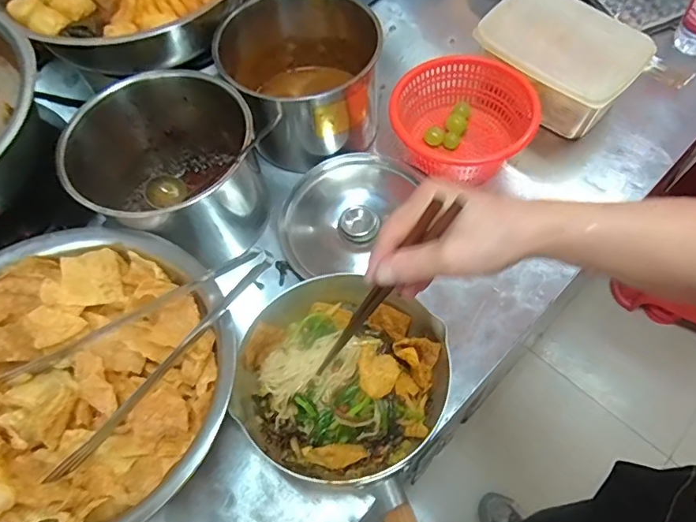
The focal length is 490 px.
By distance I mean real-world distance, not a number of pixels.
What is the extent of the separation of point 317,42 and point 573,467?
118.1 centimetres

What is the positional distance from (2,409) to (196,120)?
369 mm

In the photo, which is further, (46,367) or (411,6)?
(411,6)

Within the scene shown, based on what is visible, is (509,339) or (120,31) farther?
(120,31)

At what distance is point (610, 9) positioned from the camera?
773 millimetres

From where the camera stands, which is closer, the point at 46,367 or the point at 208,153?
the point at 46,367

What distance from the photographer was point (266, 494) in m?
0.478

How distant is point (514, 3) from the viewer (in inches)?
26.16

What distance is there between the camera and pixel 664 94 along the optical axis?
69.1cm

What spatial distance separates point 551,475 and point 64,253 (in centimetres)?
124.4

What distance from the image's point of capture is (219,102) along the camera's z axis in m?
0.600

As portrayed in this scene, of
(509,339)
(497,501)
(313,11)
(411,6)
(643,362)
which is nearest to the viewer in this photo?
(509,339)

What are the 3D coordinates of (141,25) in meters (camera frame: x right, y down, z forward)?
(-0.231, -0.264, 0.607)

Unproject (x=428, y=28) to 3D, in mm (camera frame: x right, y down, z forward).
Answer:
(131, -366, 809)

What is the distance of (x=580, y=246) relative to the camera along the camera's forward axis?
31.2 centimetres

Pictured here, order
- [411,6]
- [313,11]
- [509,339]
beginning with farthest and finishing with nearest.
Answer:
1. [411,6]
2. [313,11]
3. [509,339]

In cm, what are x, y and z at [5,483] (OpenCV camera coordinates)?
(-29.1, 19.2, 43.6)

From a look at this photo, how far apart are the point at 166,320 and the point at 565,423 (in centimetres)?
112.5

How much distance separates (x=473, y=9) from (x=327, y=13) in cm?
30.8

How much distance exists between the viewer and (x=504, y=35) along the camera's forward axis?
0.644 m

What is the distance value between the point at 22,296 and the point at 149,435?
0.619ft

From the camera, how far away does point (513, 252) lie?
322 millimetres

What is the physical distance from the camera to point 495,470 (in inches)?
51.08
